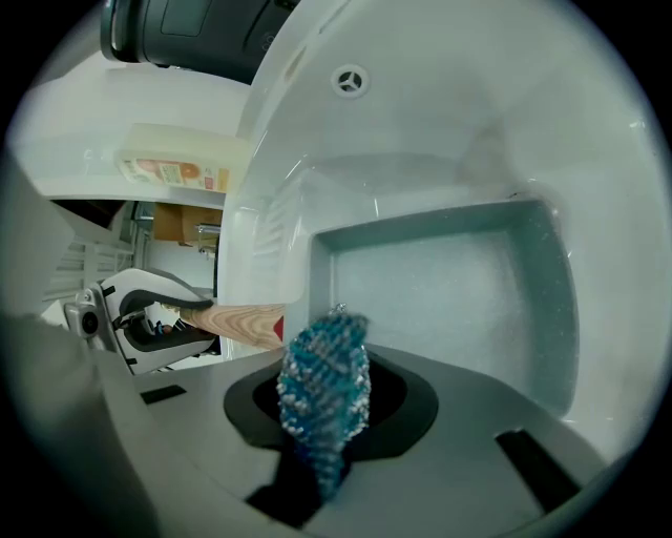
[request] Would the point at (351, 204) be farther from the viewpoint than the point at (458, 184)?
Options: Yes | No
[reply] Yes
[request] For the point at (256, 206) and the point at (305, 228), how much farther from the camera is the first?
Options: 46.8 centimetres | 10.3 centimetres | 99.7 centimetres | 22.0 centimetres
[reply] 10.3 centimetres
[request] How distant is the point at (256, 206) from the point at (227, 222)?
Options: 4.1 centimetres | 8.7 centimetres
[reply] 8.7 centimetres
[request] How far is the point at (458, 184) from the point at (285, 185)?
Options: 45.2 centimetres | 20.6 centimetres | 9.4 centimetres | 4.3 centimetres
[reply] 20.6 centimetres
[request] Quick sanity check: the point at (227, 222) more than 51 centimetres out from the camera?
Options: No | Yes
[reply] No
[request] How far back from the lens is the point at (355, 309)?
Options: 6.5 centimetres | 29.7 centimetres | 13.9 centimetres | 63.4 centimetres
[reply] 13.9 centimetres
